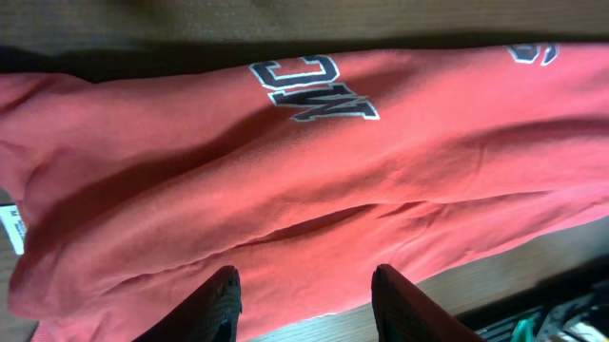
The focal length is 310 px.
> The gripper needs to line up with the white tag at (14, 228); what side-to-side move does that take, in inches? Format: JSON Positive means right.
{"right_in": -6.1}
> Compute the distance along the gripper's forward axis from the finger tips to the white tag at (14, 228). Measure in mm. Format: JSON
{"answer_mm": 63}
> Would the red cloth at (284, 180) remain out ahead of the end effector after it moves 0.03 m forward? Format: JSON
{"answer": true}
